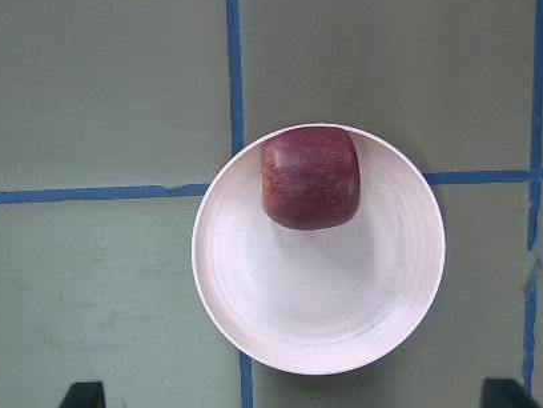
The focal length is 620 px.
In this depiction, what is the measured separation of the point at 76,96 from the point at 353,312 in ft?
0.916

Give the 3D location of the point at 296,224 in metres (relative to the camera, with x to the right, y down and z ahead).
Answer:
(0.017, 0.015, 0.435)

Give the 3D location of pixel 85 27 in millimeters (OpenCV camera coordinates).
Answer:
(-144, -137, 482)

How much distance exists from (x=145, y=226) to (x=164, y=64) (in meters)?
0.128

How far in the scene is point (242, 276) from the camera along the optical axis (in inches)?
19.29

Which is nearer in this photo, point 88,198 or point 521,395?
point 521,395

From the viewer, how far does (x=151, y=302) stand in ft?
1.625

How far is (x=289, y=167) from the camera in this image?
0.414m

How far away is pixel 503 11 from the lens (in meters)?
0.500

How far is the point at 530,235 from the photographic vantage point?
515 millimetres

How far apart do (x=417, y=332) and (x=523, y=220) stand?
126 millimetres

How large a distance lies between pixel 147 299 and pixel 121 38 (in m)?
0.207

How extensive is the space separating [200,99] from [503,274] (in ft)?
0.937

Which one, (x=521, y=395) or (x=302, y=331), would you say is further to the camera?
(x=302, y=331)

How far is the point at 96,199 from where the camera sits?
490mm

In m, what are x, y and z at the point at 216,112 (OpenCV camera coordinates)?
(-0.044, -0.072, 0.492)

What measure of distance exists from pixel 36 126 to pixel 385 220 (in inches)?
11.26

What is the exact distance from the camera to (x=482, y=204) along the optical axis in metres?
0.513

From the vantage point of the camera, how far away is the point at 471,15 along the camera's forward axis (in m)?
0.498

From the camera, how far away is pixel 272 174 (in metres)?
0.420

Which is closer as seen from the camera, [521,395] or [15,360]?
[521,395]
